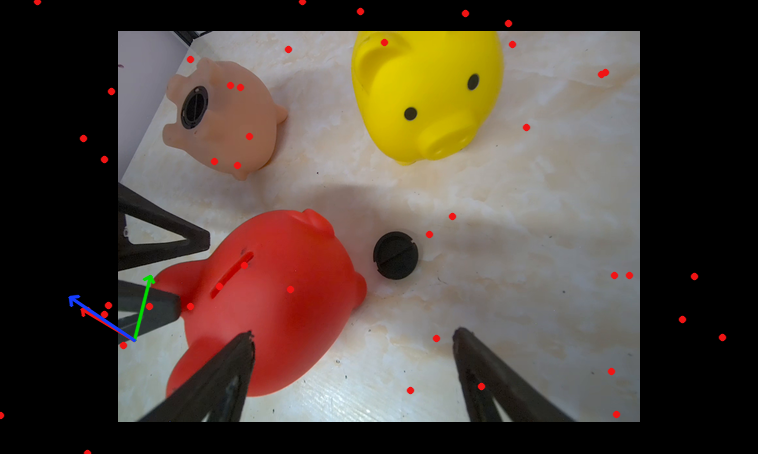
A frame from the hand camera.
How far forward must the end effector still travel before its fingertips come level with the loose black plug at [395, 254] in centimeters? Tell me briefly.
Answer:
Estimated 9.1 cm.
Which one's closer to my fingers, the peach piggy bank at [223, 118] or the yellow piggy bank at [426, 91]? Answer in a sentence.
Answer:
It would be the yellow piggy bank.
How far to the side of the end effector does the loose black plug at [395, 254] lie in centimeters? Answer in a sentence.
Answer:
My estimate is 3.5 cm to the right.
